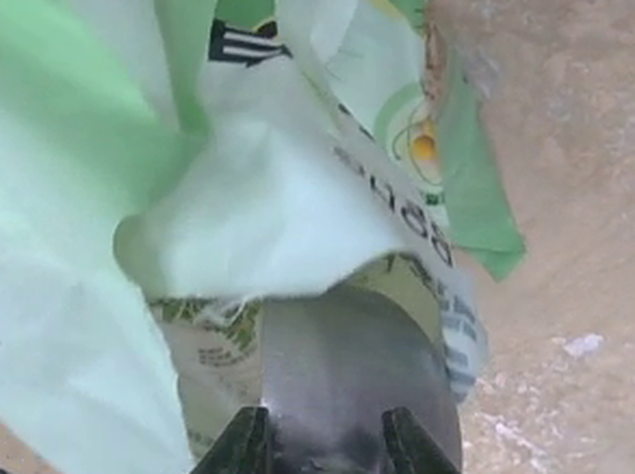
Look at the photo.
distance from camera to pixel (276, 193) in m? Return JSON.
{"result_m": 0.144}
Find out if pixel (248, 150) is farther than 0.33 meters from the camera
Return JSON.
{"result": false}
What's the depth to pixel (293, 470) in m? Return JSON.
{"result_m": 0.130}
